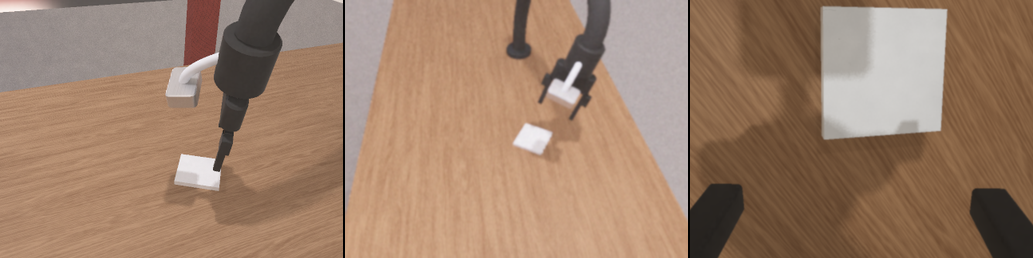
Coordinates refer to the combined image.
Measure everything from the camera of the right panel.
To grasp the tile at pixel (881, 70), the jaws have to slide right.
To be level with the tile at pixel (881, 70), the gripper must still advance 10.5 cm.
